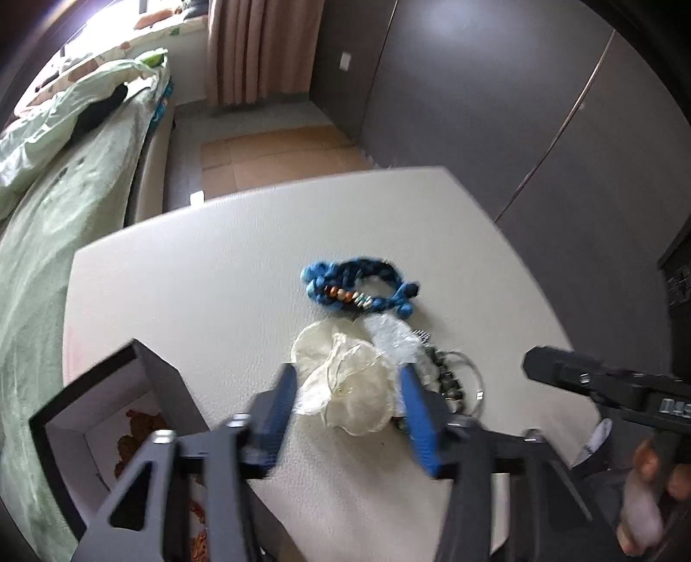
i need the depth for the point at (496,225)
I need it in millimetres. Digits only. 601
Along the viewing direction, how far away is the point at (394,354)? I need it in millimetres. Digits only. 147
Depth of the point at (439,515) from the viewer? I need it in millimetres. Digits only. 122
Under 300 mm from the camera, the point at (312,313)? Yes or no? yes
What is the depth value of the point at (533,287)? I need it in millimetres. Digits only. 227
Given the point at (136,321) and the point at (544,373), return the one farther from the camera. point at (136,321)
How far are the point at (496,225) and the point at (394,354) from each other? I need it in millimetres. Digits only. 627
